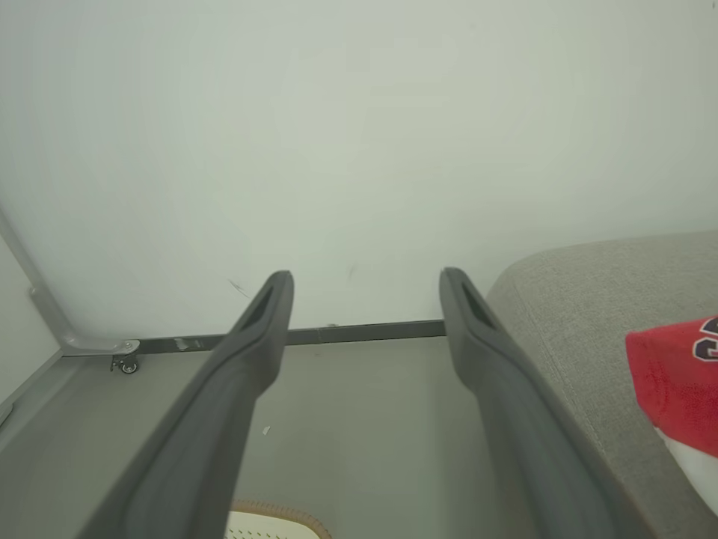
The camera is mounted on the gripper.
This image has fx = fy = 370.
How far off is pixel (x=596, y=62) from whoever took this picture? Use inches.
20.9
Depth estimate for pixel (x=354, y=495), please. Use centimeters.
56.0
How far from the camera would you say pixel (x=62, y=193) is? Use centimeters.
70.8
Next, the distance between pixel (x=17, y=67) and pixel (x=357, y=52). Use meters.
0.592
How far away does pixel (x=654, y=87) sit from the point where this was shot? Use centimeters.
54.0
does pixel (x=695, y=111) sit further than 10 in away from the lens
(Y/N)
Y.
